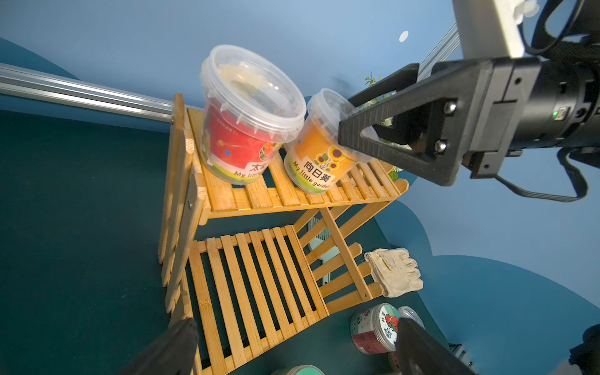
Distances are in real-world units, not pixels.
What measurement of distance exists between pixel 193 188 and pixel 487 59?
0.625ft

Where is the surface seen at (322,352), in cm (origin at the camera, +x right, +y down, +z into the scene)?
(5.3, 27.2, 41.4)

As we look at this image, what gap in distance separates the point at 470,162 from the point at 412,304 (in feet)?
2.016

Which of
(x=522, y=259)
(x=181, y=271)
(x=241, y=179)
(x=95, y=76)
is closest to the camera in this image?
(x=241, y=179)

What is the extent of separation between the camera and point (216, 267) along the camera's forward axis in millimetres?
377

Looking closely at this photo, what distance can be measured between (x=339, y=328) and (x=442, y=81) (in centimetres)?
46.3

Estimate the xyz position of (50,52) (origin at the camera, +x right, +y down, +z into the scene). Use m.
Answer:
(-0.378, -0.219, 0.325)

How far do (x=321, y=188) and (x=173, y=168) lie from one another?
0.142m

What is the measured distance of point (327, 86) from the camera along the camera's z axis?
59.0cm

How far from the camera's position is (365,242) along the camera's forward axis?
0.659 metres

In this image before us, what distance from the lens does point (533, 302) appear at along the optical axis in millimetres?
515

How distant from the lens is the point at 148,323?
0.306 metres

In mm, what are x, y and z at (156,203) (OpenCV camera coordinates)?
(-263, 0, 396)

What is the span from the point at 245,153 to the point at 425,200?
2.311 feet

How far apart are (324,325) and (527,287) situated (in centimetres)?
52.4

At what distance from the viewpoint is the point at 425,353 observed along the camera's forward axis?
72mm

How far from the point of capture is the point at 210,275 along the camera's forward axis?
378 millimetres

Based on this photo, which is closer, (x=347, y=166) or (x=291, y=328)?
(x=347, y=166)

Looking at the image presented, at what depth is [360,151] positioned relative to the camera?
0.520ft

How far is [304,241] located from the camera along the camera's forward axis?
489mm

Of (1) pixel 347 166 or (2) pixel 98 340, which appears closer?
(1) pixel 347 166

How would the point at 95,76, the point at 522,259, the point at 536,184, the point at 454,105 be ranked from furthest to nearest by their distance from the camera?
the point at 522,259
the point at 536,184
the point at 95,76
the point at 454,105

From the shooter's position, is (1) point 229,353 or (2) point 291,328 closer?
(1) point 229,353
